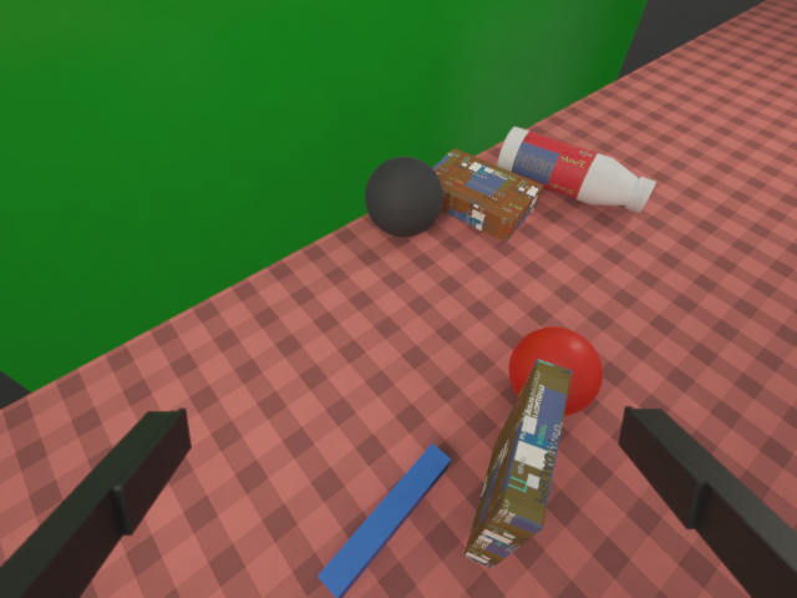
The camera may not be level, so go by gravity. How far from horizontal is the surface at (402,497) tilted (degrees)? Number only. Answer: 0
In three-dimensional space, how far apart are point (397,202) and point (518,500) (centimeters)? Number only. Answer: 24.2
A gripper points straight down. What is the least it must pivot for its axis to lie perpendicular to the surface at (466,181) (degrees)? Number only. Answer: 0
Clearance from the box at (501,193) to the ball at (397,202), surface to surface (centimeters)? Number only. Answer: 0.5
